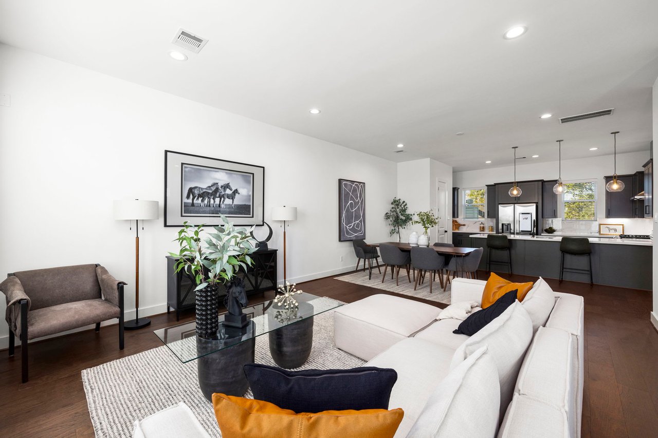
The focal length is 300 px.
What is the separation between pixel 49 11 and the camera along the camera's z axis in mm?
2309

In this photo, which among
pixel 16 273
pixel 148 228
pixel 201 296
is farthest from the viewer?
pixel 148 228

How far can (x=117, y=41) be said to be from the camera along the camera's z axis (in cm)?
268

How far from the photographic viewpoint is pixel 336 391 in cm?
80

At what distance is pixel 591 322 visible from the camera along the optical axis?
352 centimetres

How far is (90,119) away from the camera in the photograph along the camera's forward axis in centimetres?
320

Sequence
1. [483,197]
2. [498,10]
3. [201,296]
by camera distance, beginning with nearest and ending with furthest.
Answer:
[201,296]
[498,10]
[483,197]

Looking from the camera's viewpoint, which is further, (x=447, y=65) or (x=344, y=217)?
(x=344, y=217)

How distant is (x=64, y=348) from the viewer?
276 centimetres

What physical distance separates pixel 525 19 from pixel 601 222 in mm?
7109

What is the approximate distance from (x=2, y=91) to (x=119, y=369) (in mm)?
2766

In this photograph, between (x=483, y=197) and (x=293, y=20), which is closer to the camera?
(x=293, y=20)

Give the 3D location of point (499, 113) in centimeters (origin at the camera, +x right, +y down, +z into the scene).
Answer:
(250, -155, 434)

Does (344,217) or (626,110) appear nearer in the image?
(626,110)

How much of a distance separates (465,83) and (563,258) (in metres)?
4.55

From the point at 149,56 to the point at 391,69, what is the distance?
2447 mm

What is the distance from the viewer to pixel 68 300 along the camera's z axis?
2838 millimetres

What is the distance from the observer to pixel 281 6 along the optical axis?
7.32 feet

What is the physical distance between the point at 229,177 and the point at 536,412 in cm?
422

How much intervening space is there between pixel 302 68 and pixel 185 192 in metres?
2.20

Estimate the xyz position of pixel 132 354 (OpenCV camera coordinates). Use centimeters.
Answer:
(-176, 122, 265)

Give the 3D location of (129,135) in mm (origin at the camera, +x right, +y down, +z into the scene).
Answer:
(-2330, -980, 3457)

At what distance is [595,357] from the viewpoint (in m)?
2.64
